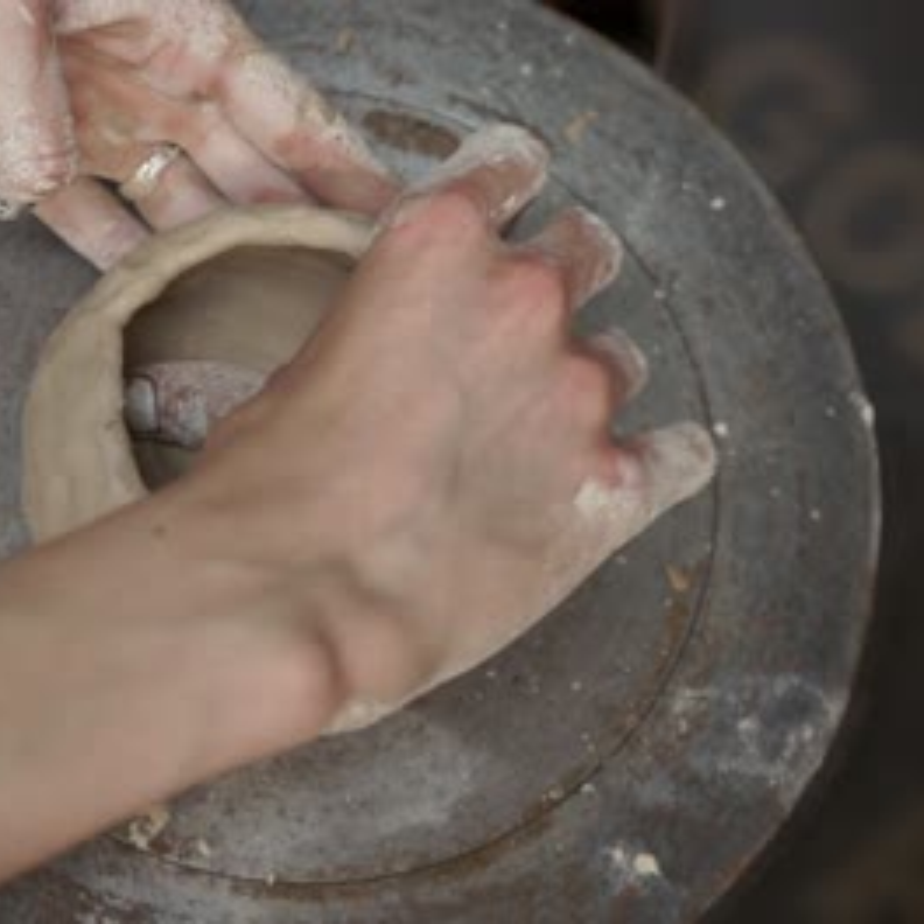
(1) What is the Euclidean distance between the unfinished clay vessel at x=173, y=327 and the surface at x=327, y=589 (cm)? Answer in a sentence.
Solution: It comes to 10.8 cm.
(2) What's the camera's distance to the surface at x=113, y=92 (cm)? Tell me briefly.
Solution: Roughly 69.6 cm.
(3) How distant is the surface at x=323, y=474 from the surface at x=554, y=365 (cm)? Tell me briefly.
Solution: About 7.6 cm, straight-line.
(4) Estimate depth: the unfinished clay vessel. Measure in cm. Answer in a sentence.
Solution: It's roughly 68.1 cm from the lens.
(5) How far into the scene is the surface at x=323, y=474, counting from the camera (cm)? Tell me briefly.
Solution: Roughly 62.0 cm.
